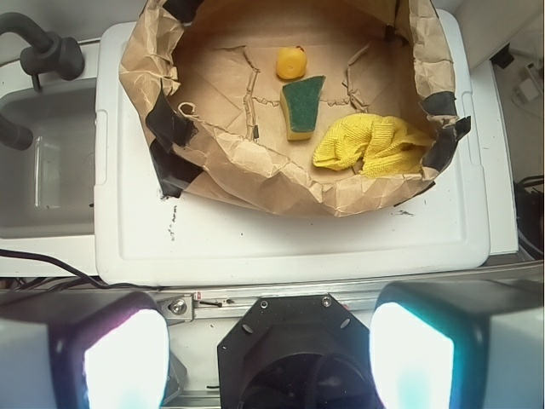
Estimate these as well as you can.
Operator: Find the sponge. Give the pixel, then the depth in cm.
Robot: (302,106), 28.4 cm
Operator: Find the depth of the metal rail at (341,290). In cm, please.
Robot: 29.7 cm
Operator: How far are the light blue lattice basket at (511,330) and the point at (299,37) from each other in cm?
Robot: can't see any light blue lattice basket
